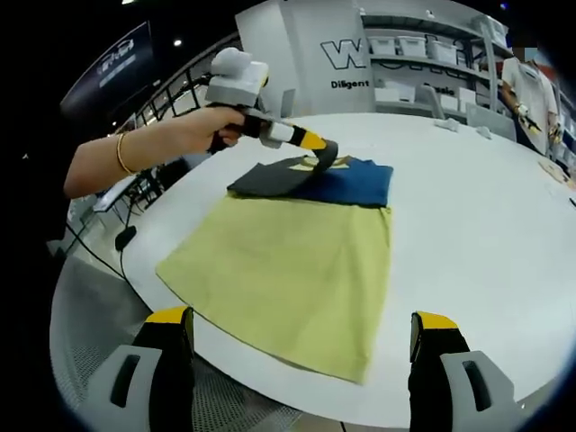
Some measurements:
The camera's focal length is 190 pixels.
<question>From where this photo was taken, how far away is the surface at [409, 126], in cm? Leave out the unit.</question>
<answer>62.2</answer>
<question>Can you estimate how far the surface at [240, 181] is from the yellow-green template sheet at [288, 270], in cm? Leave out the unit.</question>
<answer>29.5</answer>
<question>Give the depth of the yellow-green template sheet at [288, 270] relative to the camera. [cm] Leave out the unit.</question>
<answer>23.2</answer>
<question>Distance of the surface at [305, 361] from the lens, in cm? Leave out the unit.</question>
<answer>14.5</answer>
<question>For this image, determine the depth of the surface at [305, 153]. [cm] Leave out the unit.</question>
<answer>52.5</answer>
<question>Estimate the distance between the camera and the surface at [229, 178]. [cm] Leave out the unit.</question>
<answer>50.8</answer>
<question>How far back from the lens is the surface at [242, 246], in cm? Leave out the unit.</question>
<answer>28.2</answer>
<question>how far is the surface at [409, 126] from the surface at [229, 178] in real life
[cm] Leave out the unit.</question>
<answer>73.6</answer>
